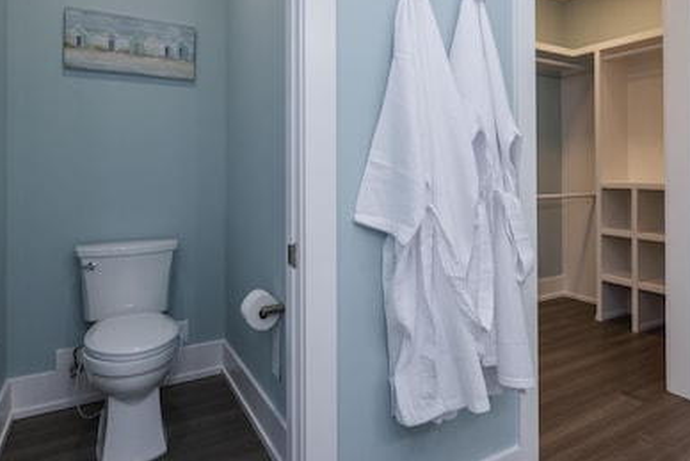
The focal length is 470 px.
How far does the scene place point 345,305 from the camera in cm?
122

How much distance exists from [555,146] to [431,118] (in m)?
3.03

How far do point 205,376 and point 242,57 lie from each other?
1.58 meters

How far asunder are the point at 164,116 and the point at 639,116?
10.5 feet

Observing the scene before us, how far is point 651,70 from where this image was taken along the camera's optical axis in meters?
3.12

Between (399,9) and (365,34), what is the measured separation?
0.11 metres

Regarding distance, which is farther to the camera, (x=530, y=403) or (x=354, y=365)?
(x=530, y=403)

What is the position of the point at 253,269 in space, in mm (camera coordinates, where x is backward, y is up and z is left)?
(-2059, -150, 372)

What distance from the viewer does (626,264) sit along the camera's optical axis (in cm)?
327

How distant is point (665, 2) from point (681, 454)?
6.25 ft

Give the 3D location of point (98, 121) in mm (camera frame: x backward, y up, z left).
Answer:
(-2272, 520, 1137)

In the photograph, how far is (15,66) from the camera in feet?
6.90

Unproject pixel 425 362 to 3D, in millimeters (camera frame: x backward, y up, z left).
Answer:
(-1239, -326, -212)

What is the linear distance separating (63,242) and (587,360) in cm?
269

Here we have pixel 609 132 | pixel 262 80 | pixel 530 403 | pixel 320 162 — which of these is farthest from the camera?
pixel 609 132

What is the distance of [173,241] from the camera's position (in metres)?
2.30

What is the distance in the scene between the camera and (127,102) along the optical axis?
7.57ft

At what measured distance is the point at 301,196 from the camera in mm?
1142

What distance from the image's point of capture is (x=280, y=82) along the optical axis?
1.62 meters

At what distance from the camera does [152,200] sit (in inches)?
94.8

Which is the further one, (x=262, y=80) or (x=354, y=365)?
(x=262, y=80)

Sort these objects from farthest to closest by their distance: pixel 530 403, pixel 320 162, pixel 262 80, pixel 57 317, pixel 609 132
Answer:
pixel 609 132 > pixel 57 317 > pixel 262 80 > pixel 530 403 > pixel 320 162

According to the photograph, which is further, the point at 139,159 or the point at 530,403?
the point at 139,159
